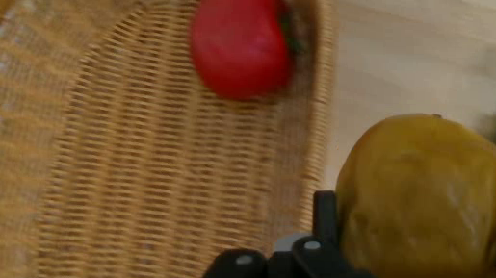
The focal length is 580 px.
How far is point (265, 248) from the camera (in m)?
0.375
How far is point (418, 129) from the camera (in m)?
0.176
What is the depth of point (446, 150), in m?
0.167
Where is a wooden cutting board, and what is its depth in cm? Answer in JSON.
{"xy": [433, 33], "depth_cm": 40.0}
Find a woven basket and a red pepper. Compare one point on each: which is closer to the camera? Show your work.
Woven basket: at (116, 205), depth ≈ 41.0 cm
Red pepper: at (240, 39), depth ≈ 35.4 cm
Depths: 35.4 < 41.0
Answer: red pepper
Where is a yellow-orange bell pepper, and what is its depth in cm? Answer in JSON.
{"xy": [422, 201], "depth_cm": 15.6}
